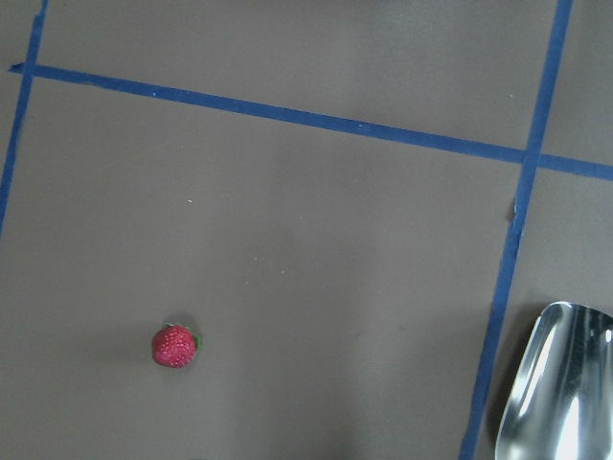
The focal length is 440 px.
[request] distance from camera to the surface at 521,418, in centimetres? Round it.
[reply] I'd estimate 30 cm.
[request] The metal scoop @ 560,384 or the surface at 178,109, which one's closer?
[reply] The metal scoop @ 560,384, it seems.
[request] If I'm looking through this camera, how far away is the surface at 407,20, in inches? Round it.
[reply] That's 13 in.
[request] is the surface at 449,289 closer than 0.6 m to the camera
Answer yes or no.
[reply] yes
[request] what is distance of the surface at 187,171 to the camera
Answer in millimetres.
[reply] I'd estimate 343 mm.
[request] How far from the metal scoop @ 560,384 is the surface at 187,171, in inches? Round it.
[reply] approx 12 in
